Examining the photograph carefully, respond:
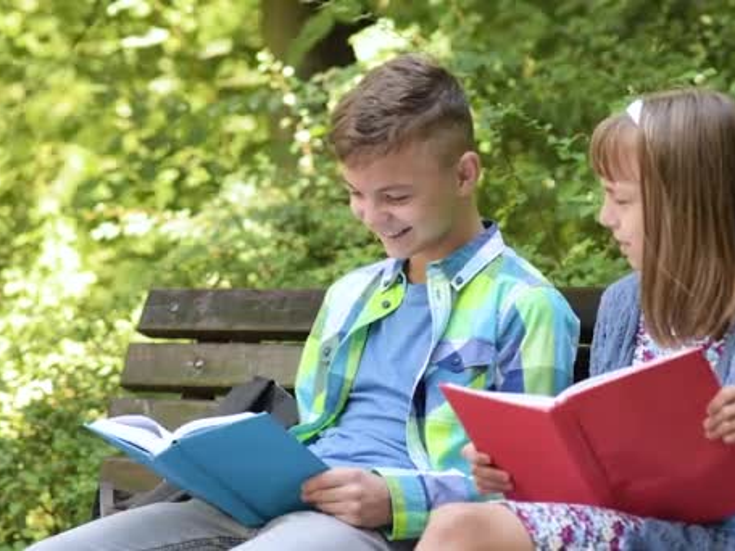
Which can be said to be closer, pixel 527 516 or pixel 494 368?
pixel 527 516

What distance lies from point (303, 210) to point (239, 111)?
5.98ft

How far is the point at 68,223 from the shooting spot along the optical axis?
1670 cm

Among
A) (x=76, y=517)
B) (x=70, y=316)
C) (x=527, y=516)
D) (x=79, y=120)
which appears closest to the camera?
(x=527, y=516)

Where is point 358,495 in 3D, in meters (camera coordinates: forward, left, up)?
(5.92, 0.02, -0.38)

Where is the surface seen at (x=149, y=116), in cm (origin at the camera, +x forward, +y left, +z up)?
(1604, 102, 74)

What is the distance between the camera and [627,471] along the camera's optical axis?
17.2 ft

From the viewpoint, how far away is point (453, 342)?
21.1ft

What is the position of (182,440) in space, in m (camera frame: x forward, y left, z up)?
(5.79, 0.31, -0.28)

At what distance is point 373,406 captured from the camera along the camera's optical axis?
21.8 feet

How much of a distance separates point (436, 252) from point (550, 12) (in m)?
6.43

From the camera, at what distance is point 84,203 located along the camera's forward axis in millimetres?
16120

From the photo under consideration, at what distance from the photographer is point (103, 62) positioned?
17238 millimetres

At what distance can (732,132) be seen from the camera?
5.65 metres

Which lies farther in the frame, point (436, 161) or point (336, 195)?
point (336, 195)

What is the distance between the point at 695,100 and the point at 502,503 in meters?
0.89

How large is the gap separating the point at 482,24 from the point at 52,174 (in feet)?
19.4

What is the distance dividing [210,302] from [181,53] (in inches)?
359

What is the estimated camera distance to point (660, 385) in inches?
192

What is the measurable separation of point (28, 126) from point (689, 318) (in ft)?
40.1

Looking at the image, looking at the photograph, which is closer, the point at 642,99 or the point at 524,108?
the point at 642,99

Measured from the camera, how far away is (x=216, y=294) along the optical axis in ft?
29.2

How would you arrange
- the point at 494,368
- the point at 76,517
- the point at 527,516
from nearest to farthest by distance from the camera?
the point at 527,516, the point at 494,368, the point at 76,517
